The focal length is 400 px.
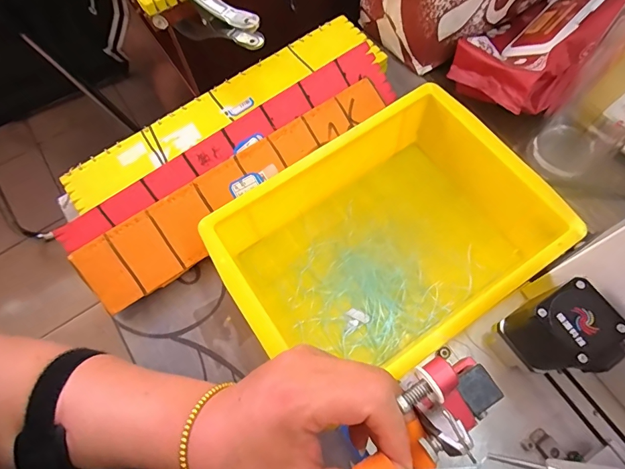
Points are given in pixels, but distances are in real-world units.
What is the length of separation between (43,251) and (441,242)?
1297 mm

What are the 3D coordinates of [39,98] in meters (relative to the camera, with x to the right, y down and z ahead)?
(-0.598, -0.296, 0.866)

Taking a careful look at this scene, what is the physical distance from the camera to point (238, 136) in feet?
1.265

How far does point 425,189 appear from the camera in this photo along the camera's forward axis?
390 mm

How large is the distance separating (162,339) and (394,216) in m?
0.243

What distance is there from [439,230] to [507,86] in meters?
0.149

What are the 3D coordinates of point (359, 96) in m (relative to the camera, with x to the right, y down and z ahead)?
(0.048, -0.142, 0.407)

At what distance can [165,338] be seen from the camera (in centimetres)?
35.4

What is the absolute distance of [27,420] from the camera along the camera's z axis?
0.258m

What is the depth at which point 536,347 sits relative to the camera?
0.273 m

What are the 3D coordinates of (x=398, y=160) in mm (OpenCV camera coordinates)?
(88, -76, 405)

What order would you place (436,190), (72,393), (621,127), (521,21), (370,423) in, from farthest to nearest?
1. (521,21)
2. (436,190)
3. (621,127)
4. (72,393)
5. (370,423)

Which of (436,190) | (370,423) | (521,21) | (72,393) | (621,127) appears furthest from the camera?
(521,21)

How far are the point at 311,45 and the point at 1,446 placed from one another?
0.451 metres

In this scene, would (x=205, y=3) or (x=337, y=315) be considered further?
(x=205, y=3)

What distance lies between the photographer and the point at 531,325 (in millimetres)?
273

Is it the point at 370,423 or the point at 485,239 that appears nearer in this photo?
the point at 370,423

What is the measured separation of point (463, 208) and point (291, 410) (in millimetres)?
268

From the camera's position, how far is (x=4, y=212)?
1137mm

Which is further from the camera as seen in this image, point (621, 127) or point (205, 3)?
point (205, 3)

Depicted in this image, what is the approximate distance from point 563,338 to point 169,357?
300mm

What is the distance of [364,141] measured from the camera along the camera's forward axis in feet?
1.156

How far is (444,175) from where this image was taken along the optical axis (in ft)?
1.290
